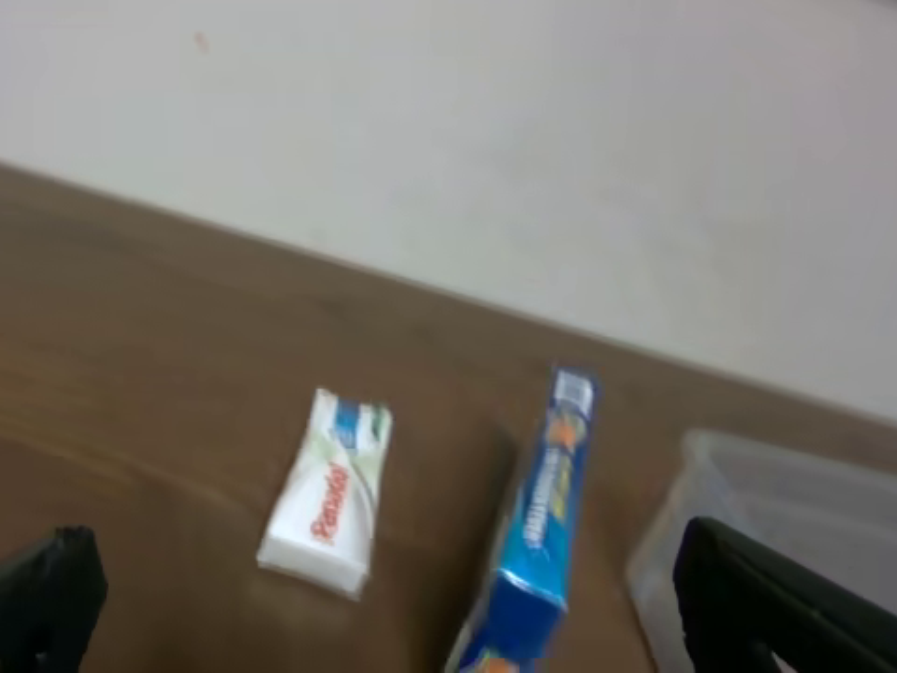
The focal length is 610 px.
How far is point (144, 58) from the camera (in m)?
0.55
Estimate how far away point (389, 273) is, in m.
0.64
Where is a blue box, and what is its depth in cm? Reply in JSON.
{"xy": [522, 606], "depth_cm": 20.2}
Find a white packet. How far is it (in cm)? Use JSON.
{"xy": [318, 541], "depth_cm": 28.2}
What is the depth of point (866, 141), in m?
0.55
